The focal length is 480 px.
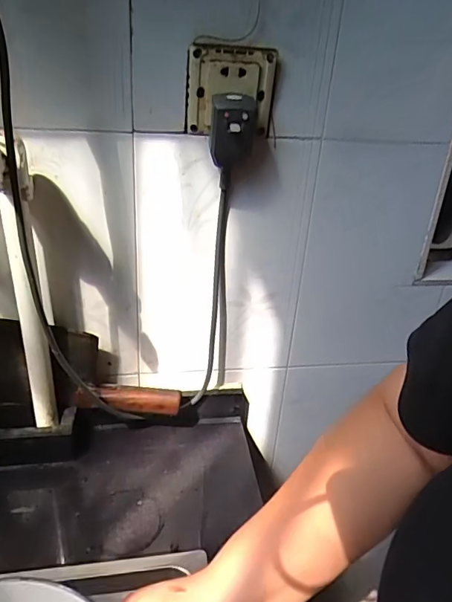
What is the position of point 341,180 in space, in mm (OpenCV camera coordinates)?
(132, -137, 547)

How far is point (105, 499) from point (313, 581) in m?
0.28

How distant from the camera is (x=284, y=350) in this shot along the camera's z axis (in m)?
0.64

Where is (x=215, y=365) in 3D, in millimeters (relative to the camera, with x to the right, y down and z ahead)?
(-13, 85, 634)

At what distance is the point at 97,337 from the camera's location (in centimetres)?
56.1

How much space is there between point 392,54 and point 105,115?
0.38 meters

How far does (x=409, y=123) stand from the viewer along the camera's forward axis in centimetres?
52.7

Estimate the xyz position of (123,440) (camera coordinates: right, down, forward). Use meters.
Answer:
(-0.130, 0.177, 0.610)

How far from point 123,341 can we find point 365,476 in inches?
13.27

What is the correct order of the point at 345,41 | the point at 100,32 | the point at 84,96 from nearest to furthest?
the point at 100,32 → the point at 345,41 → the point at 84,96

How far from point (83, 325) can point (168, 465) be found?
7.78 inches

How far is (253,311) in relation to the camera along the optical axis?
0.60 meters

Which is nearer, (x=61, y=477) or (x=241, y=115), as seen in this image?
(x=241, y=115)

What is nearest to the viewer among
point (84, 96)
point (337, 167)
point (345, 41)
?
point (345, 41)

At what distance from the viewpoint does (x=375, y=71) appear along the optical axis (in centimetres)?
51.1

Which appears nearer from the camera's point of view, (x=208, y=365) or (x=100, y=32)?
(x=100, y=32)

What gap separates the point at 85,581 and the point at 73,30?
0.52m

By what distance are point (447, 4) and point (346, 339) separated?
0.39 m

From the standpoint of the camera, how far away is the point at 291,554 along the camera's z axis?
32.6 cm

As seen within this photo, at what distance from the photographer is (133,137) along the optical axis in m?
0.48

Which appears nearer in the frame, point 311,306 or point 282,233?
point 282,233

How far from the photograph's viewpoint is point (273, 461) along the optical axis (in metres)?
0.73

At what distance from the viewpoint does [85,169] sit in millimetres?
485
